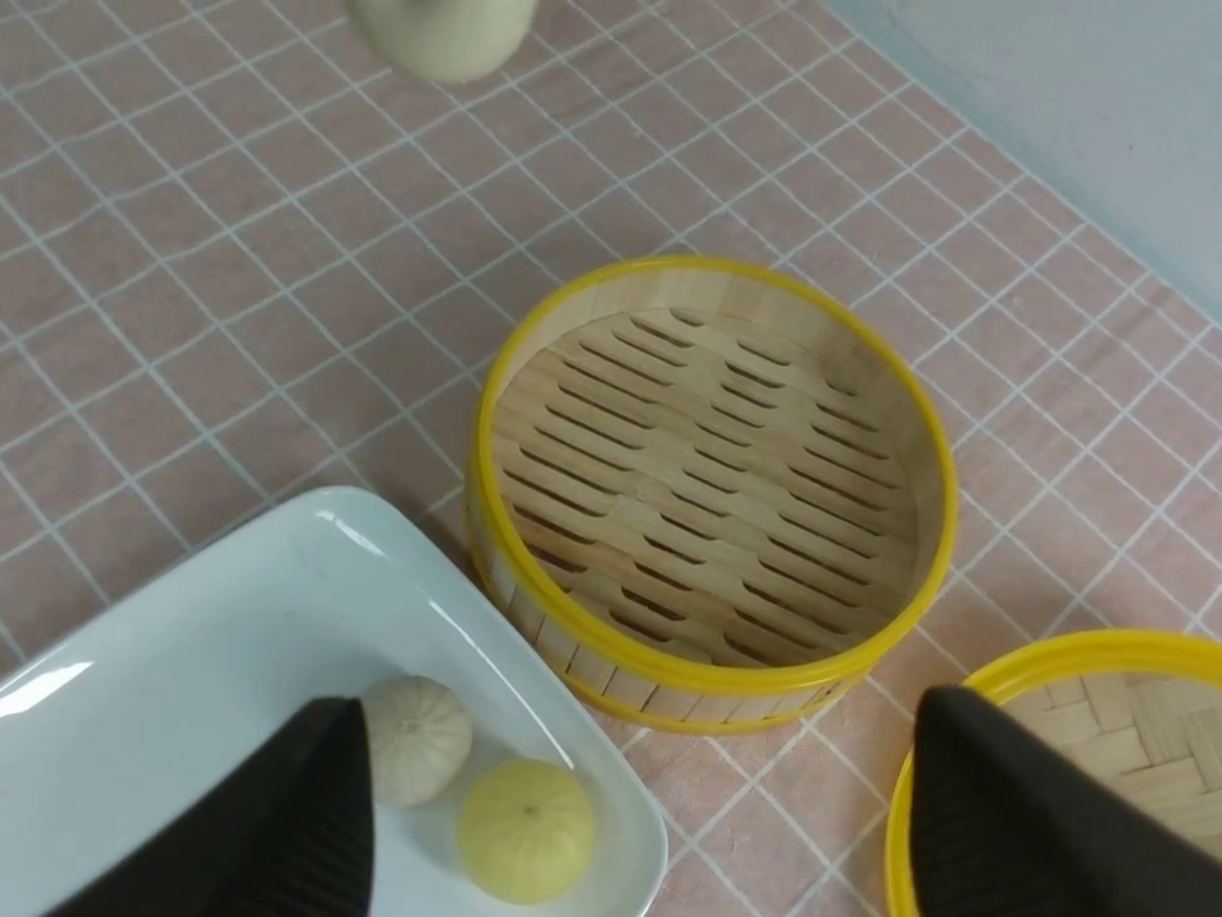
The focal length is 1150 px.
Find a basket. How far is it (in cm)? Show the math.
Position in the image: (710, 485)
Edges: (530, 317), (874, 661)
Span in pixels = √((874 − 530)² + (661 − 317)²) = 486 px
Physical span ≈ 22.4 cm
Depth = focal length × physical span ÷ span in pixels = 1150 × 22.4 ÷ 486 = 53.0 cm
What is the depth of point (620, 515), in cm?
54.4
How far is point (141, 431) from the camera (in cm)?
56.4
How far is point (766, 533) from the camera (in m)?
0.553
